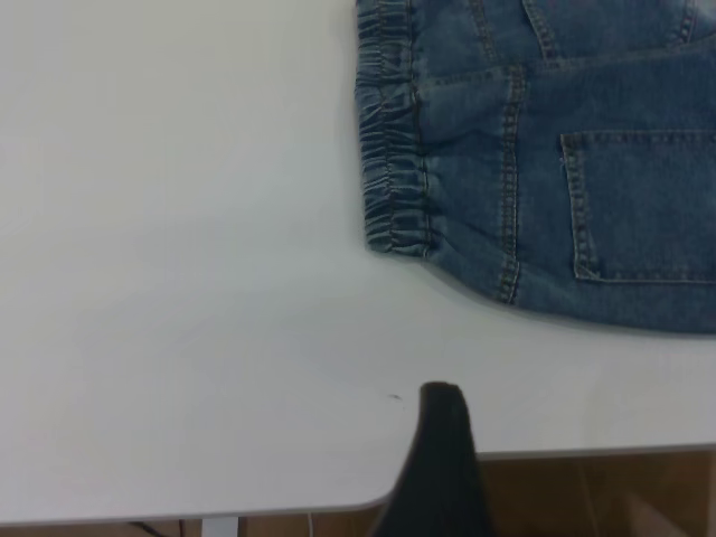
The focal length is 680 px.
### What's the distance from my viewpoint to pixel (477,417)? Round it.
42 centimetres.

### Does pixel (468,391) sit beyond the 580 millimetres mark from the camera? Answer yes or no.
No.

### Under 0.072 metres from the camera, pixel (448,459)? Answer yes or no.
No.

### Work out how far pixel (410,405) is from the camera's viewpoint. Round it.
43 centimetres.

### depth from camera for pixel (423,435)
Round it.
11 centimetres.

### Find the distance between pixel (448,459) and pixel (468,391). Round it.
34 centimetres.

